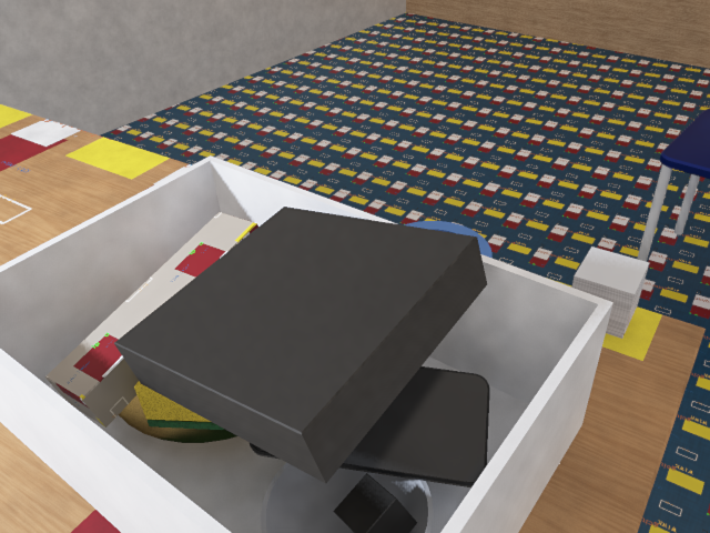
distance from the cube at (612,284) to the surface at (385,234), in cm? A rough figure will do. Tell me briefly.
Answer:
It comes to 22 cm.
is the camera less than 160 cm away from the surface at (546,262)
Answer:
nope
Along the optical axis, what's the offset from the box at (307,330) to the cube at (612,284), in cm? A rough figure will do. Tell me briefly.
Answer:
Looks like 16 cm.
